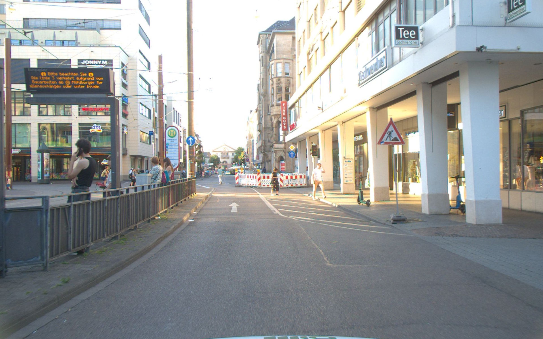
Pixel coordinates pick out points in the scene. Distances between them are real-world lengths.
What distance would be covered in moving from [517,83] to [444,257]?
10.1 m

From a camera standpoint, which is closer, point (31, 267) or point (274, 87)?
point (31, 267)

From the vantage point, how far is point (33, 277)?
5828 millimetres

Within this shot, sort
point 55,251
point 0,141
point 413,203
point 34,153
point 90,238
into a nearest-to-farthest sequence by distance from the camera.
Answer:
point 0,141, point 55,251, point 90,238, point 413,203, point 34,153

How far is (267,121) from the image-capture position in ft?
262

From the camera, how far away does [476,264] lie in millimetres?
7609

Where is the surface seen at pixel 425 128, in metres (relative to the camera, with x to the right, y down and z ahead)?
(5.02, -1.23, 15.33)

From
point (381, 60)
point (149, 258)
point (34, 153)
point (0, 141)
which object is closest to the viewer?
point (0, 141)

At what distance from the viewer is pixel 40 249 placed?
6.02 meters

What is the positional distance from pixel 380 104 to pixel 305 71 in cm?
2278

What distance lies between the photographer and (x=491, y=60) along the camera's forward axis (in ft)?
40.3

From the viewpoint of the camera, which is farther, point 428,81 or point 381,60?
point 381,60

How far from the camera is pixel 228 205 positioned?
20111 mm

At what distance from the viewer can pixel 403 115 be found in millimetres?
24904

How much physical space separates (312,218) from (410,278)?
878cm

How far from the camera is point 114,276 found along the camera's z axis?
6.57m

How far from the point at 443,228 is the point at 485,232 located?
1120 mm

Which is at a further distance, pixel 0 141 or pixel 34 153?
pixel 34 153

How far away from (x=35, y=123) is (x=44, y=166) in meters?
7.40

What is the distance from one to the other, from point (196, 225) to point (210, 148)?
1723cm

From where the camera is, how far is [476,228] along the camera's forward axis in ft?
38.0

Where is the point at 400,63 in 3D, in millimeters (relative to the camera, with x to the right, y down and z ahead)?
(4074, -3239, 14945)

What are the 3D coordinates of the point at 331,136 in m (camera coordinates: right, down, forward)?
(4.83, -2.52, 39.62)
